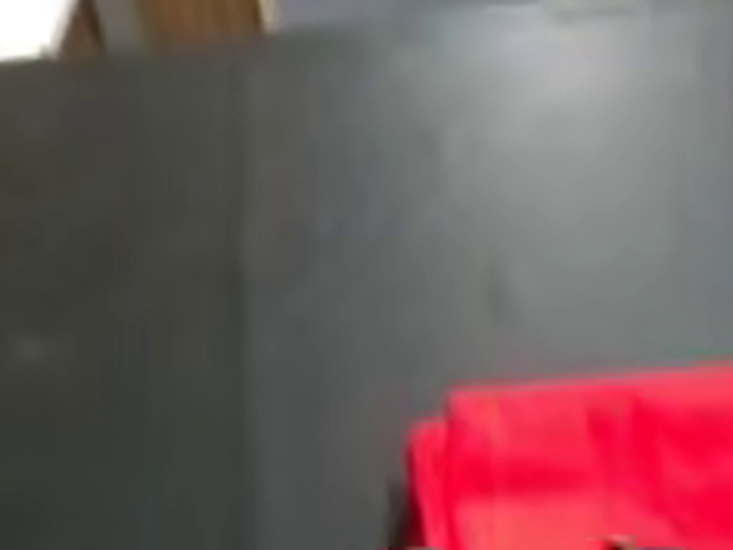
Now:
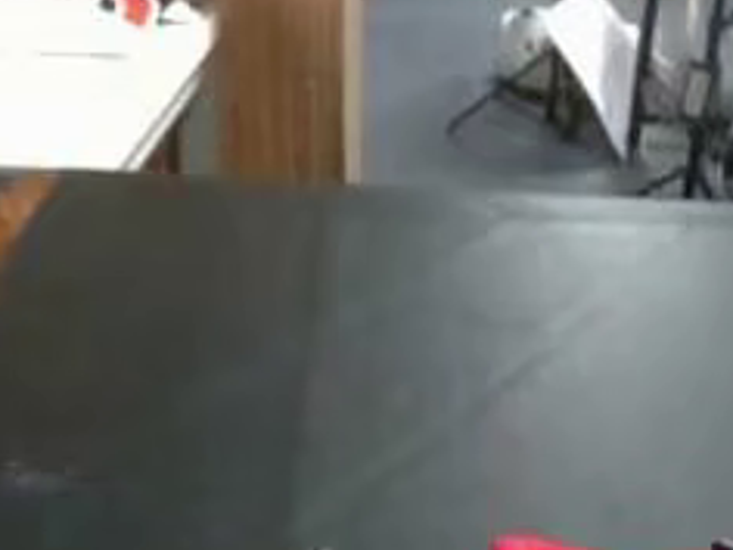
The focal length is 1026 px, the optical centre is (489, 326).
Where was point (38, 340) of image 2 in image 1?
[10, 227]
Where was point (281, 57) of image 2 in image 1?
out of view
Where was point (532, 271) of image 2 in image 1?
[427, 91]
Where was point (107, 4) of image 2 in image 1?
out of view
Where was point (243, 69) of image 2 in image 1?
out of view
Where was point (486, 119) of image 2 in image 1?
out of view
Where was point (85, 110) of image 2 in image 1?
out of view
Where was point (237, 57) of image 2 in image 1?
out of view
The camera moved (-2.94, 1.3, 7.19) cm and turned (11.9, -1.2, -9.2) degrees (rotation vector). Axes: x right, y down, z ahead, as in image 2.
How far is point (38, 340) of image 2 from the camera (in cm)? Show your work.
In image 1: (10, 227)
Lens distortion: small
With the camera's turn undone = (10, 227) rotated by (-11.9, 1.2, 9.2) degrees = (43, 367)
Disparity in y = 367 - 340 = 27 px
Pixels from centre = 367 - 326 = 41 px
Depth = (focal length * move down - pixels from centre * move ahead) / disparity = (1026 * 1.3 - 41 * 7.19) / 27 = (1333.8 - 294.79) / 27 = 1039.01 / 27 = 38.5 cm
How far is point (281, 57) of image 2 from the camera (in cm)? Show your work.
In image 1: out of view, so can't triangulate
Depth ≈ 102.0 cm
